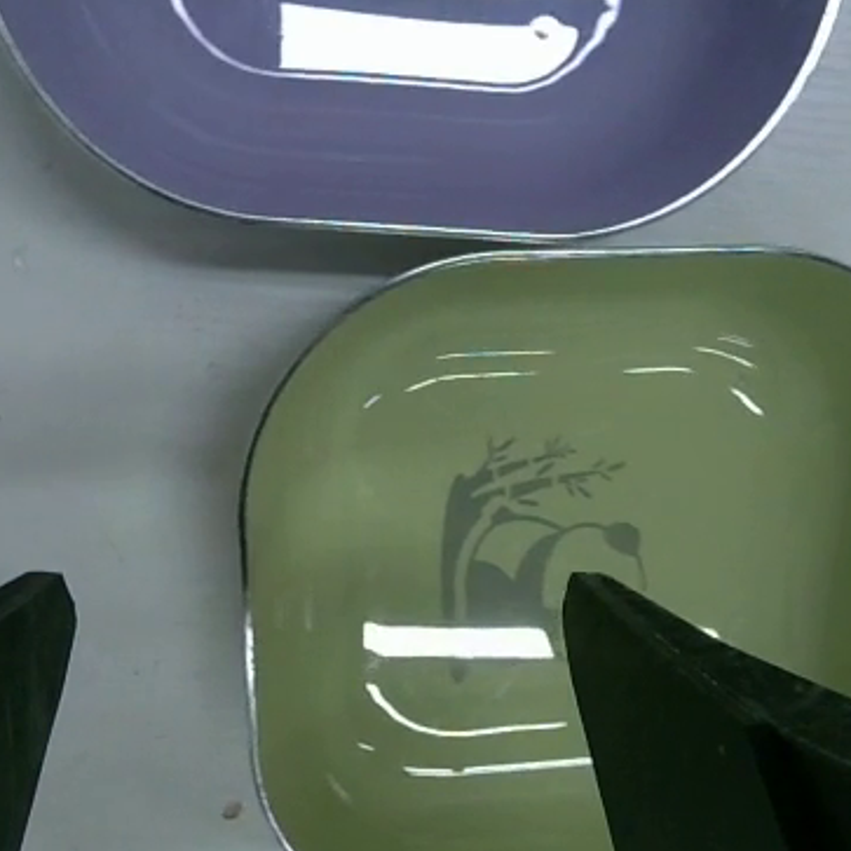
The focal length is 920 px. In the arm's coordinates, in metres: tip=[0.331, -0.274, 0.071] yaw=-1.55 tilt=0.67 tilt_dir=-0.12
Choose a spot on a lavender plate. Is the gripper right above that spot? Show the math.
Lavender plate: at (521, 78)
Spot straight below the gripper: (294, 511)
Gap right in the picture ≈ 0.047 m
Gap up in the picture ≈ 0.089 m
Picture right, in the arm's axes = (cos(yaw), sin(yaw)) = (cos(-1.55), sin(-1.55)) = (0.021, -1.000)
Picture up, in the arm's axes = (-sin(yaw), cos(yaw)) = (1.000, 0.021)
Move = gap right × picture right + gap up × picture up = 0.047 × (0.021, -1.000) + 0.089 × (1.000, 0.021) = (0.090, -0.045) m
Goal = tip + move = (0.331, -0.274) + (0.090, -0.045) = (0.421, -0.319) m
Distance to move = √(0.090² + (-0.045)²) = 0.101 m
Lined up (within 0.02 m)? 0.101 ≥ 0.02, so no
